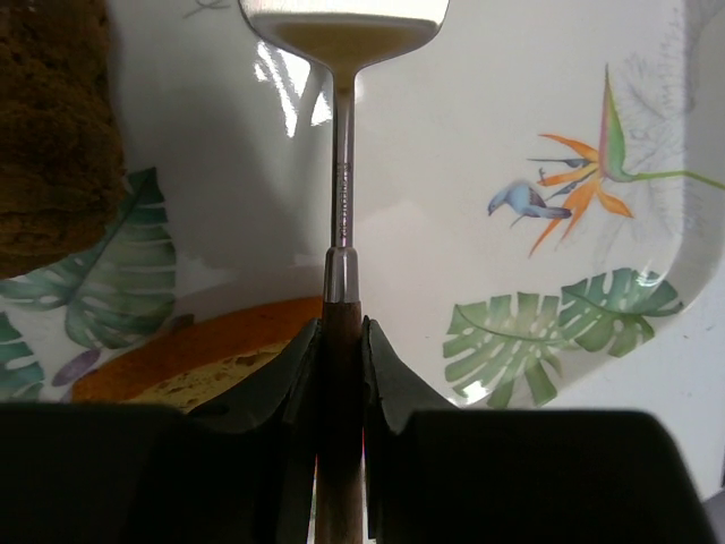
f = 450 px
What's the z-distance of the surface at x=448, y=82 from the camera?
Answer:
It's about 15.0 cm away.
What's the depth to the thin spatula located at x=340, y=170?
Answer:
Somewhere near 12.3 cm.
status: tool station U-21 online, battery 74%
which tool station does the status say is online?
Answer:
Tool station U-21 is online.
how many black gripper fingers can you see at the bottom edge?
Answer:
Two fingers
Checking: how far is the surface at x=308, y=364 from my camera right now?
Answer:
10.2 cm from the camera.
What is the depth value of the surface at x=671, y=142?
Answer:
That's 19.5 cm.
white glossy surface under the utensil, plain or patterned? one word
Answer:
Patterned
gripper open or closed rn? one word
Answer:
Closed
